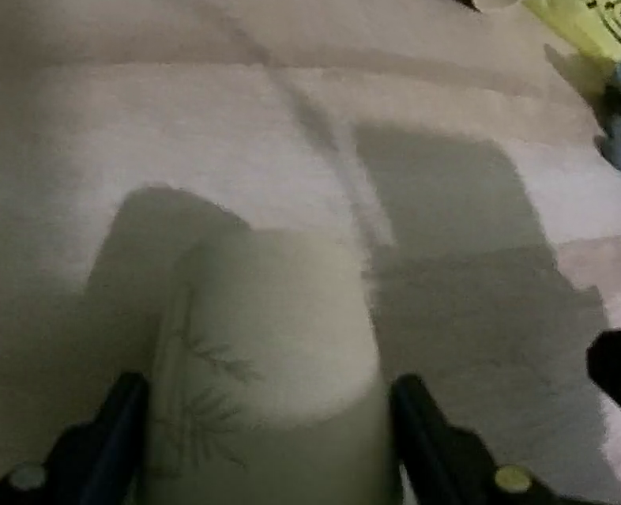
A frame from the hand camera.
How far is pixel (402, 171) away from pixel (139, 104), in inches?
4.4 in.
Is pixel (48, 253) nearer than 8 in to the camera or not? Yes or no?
Yes.
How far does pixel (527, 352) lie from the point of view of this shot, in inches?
7.9 in.
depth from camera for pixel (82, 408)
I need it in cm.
12.7 cm.
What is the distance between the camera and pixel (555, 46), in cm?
32.2 cm.
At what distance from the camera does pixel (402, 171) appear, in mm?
207 mm.
